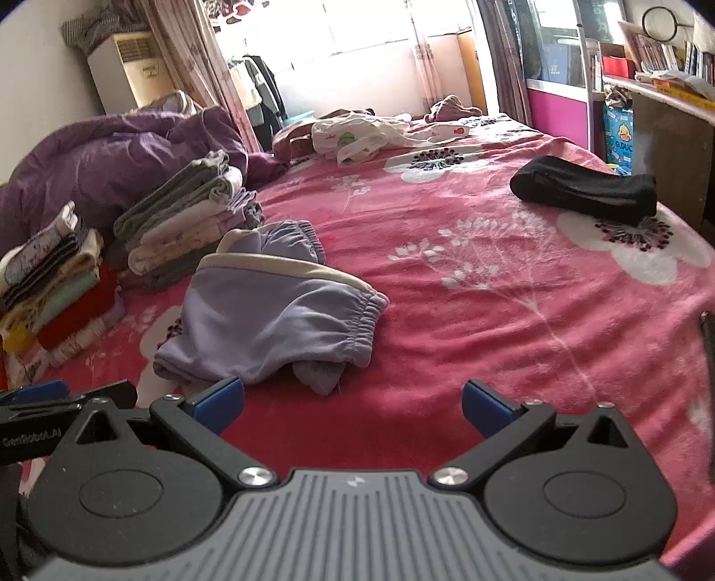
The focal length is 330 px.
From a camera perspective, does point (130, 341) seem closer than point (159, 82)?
Yes

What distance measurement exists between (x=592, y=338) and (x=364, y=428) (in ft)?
0.676

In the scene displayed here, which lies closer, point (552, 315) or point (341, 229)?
point (552, 315)

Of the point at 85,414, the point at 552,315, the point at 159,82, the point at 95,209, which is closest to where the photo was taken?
the point at 85,414

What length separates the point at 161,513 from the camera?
1.60 inches

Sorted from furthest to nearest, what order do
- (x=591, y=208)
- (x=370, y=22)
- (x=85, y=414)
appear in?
1. (x=370, y=22)
2. (x=591, y=208)
3. (x=85, y=414)

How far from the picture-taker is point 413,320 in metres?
0.312

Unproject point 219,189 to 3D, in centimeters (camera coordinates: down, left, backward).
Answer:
(-17.9, 21.5, -47.8)

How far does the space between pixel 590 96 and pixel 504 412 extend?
1719 mm

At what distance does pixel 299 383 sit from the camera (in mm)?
291

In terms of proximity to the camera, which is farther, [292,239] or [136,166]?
[136,166]

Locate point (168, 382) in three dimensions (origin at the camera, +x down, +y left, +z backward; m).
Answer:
(0.095, 0.220, -0.342)

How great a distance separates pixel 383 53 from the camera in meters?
2.598

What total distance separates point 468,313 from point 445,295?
0.115 ft

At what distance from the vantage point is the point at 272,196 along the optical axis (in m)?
0.703

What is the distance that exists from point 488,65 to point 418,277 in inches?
82.06

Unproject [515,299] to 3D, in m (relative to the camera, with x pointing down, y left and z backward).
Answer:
(-0.002, -0.154, -0.291)

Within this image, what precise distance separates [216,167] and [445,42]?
3314mm

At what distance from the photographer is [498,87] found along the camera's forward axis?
1.642 meters

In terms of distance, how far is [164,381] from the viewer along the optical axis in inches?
13.56

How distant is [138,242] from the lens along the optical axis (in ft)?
1.666

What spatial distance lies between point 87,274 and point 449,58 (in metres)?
3.534

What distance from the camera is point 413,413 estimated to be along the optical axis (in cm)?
23.9
